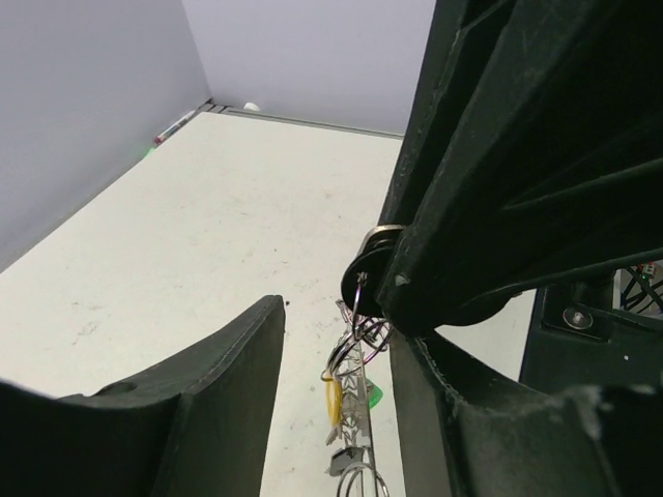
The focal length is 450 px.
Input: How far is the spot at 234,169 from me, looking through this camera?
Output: About 78.8 cm.
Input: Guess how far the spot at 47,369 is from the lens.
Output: About 53.0 cm.
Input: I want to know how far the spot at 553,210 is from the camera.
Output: About 8.0 cm.
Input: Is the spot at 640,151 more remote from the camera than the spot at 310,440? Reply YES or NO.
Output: NO.
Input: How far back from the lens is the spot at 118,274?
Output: About 62.9 cm.
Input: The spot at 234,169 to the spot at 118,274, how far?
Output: About 26.7 cm.
